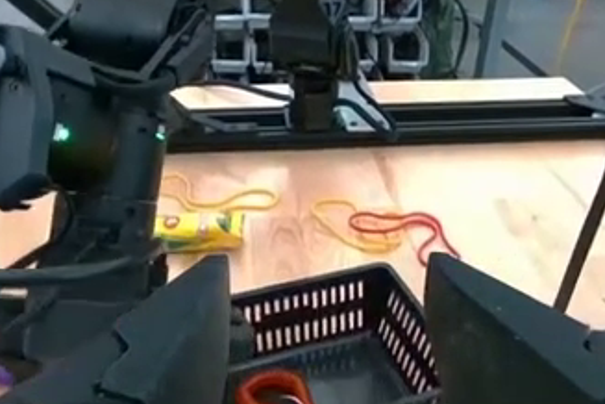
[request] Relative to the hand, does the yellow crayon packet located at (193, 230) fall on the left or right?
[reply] left
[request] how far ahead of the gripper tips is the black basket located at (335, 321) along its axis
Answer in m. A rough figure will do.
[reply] 0.26 m
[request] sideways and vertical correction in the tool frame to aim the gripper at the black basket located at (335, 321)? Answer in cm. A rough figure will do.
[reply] 4 cm to the right, then 19 cm down
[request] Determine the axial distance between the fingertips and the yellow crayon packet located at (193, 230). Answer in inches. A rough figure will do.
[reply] 14 in
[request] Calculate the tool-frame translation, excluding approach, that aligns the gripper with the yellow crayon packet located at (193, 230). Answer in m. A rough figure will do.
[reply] 0.07 m to the left, then 0.17 m down
